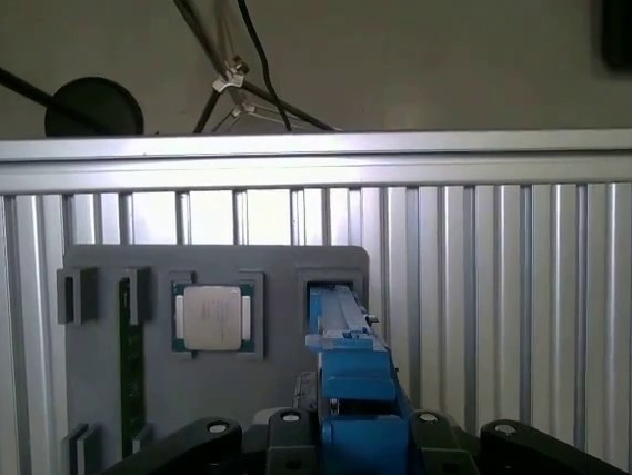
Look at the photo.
At what distance from the camera does the point at (282, 324) appear?
(A) 2.8 centimetres
(B) 28.7 centimetres
(C) 13.1 centimetres
(D) 6.0 centimetres
-> B
Give me the range from the camera to the disk at (347, 364).
(A) 13.0 centimetres
(B) 18.2 centimetres
-> A
Is the point at (189, 451) farther from the camera than the point at (479, 141)?
(A) No
(B) Yes
-> A
Which has more distance from the camera: the point at (199, 445) or the fixture at (288, 370)?
(A) the fixture at (288, 370)
(B) the point at (199, 445)
-> A
depth from camera for the green memory stick at (130, 359)
(A) 27.4 centimetres
(B) 17.1 centimetres
(C) 10.7 centimetres
(D) 43.9 centimetres
-> A
please estimate depth for the point at (599, 207)
(A) 46.4 centimetres
(B) 31.4 centimetres
-> B
